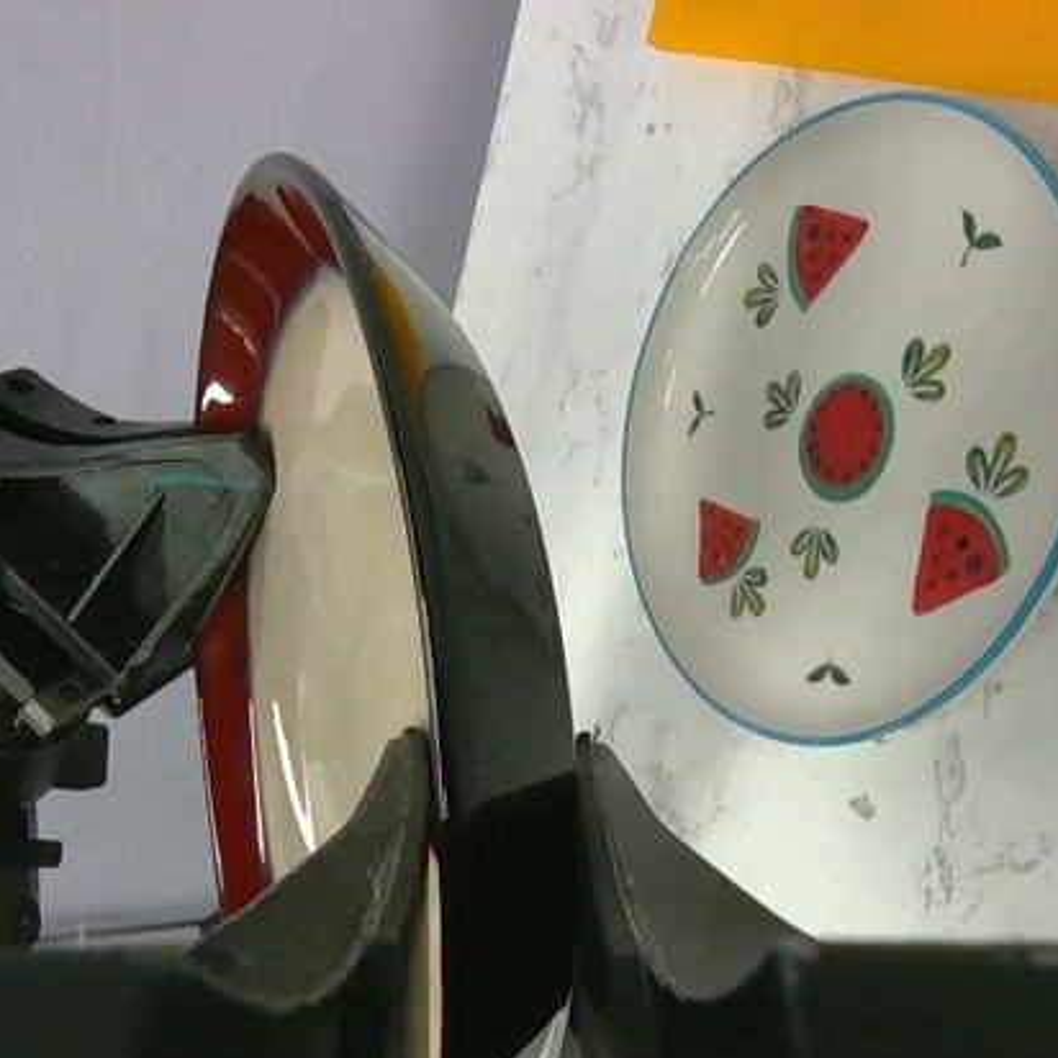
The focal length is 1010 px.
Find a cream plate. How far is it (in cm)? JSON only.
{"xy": [866, 437], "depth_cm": 32.3}
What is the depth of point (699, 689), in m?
0.377
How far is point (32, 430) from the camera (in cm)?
28.2
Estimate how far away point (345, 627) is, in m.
0.216
